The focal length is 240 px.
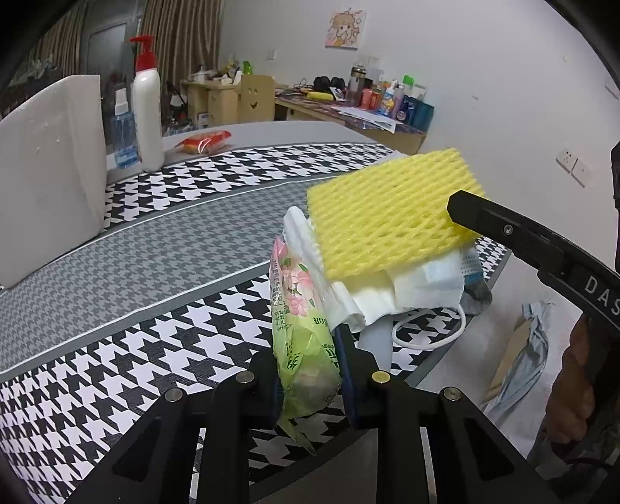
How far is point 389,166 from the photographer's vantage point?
13.6cm

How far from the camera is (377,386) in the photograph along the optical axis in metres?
0.073

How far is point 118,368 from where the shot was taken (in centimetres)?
10.1

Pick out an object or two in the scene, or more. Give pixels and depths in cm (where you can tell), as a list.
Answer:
- green floral tissue pack (300, 329): 9.1 cm
- grey sock (478, 294): 17.5 cm
- yellow foam net (387, 213)

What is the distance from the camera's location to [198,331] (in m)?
0.132

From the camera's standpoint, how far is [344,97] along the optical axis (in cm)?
101.2

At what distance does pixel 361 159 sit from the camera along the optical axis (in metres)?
0.377

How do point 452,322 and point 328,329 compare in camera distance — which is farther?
point 452,322

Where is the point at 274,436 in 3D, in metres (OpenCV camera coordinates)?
(-0.019, 0.085, 0.100)

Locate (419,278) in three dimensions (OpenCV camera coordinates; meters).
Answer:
(0.059, 0.005, 0.122)

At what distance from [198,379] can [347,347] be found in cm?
8.5

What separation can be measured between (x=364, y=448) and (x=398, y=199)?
0.466ft

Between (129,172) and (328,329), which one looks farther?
(129,172)

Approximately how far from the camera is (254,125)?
1.419 feet

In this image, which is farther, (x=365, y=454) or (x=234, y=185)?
(x=234, y=185)

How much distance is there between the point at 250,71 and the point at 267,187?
8.230ft

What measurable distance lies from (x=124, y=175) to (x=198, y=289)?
0.259 meters

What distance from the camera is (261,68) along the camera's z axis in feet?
5.386
